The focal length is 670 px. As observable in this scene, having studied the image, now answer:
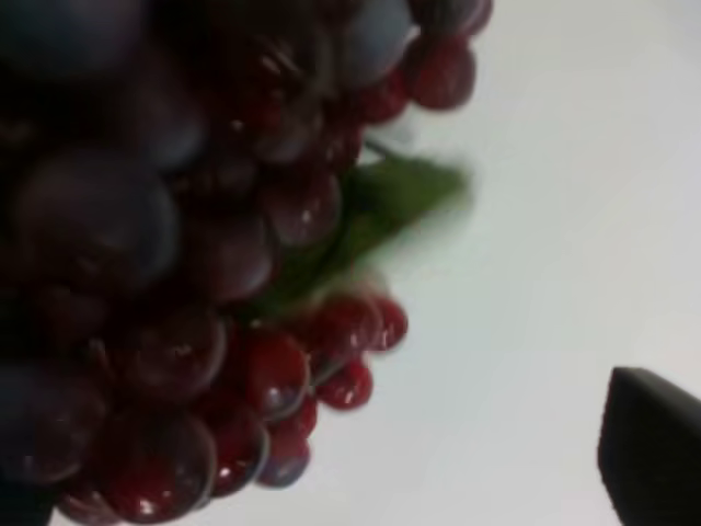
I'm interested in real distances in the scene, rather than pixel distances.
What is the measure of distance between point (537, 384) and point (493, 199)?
0.068 meters

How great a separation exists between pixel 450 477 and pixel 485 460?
0.045 ft

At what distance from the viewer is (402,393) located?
21.2 centimetres

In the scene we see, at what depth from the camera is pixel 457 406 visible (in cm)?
22.0

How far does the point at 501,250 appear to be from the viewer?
208 millimetres

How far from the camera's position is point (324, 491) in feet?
0.702

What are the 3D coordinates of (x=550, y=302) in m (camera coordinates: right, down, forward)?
(0.063, 0.009, 0.221)

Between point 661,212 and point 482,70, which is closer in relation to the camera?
point 482,70

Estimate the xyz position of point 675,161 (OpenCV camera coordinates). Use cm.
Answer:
(10.4, -3.8, 22.1)

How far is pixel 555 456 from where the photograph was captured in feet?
0.792

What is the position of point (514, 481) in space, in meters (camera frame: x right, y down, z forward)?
(0.055, 0.072, 0.238)

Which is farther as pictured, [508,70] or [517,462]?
[517,462]

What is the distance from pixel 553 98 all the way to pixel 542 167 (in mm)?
20

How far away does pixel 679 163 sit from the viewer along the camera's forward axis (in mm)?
222

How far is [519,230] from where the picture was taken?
0.208m

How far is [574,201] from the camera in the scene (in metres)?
0.212

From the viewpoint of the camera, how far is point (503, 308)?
21.5cm

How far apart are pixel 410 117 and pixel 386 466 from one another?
11.0 centimetres

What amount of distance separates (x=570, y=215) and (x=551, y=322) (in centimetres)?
3.6

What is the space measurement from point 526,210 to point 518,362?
2.02 inches

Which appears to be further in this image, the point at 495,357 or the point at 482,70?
the point at 495,357
